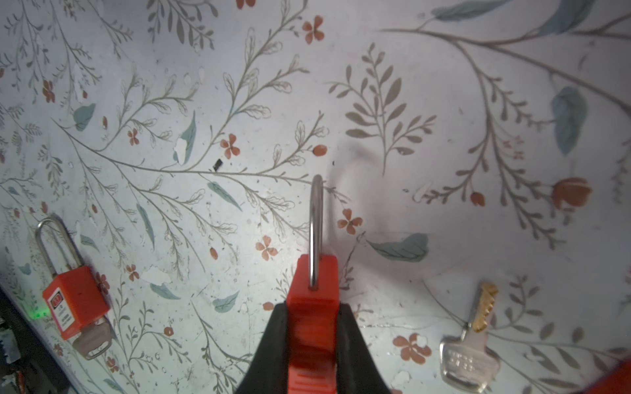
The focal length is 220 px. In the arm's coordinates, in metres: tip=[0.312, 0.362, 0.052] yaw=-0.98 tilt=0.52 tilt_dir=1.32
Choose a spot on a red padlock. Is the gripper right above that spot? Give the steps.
Red padlock: at (73, 297)
Going straight down, the gripper lands at: (311, 316)
Error right in the picture ≈ -0.218 m
Error up in the picture ≈ -0.041 m, ignoring height (the point only appears above the landing spot because of the viewpoint)
Picture right, in the arm's axes = (cos(yaw), sin(yaw)) = (cos(-0.98), sin(-0.98)) = (0.557, -0.830)
Picture up, in the arm's axes = (-sin(yaw), cos(yaw)) = (0.830, 0.557)
Move = error right · picture right + error up · picture up = -0.218 · (0.557, -0.830) + (-0.041) · (0.830, 0.557) = (-0.155, 0.158) m
New position = tip + move = (0.312, 0.362) + (-0.155, 0.158) = (0.157, 0.520) m
Distance to move = √((-0.155)² + 0.158²) = 0.221 m
Lined up (within 0.02 m)? 0.221 ≥ 0.02, so no
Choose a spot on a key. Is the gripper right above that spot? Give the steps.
Key: at (470, 363)
Going straight down, the gripper lands at: (311, 316)
Error right in the picture ≈ 0.068 m
Error up in the picture ≈ -0.028 m
Picture right, in the arm's axes = (cos(yaw), sin(yaw)) = (cos(-0.98), sin(-0.98)) = (0.557, -0.830)
Picture up, in the arm's axes = (-sin(yaw), cos(yaw)) = (0.830, 0.557)
Move = error right · picture right + error up · picture up = 0.068 · (0.557, -0.830) + (-0.028) · (0.830, 0.557) = (0.015, -0.072) m
New position = tip + move = (0.312, 0.362) + (0.015, -0.072) = (0.327, 0.290) m
Distance to move = √(0.015² + (-0.072)²) = 0.074 m
Lined up (within 0.02 m)? 0.074 ≥ 0.02, so no
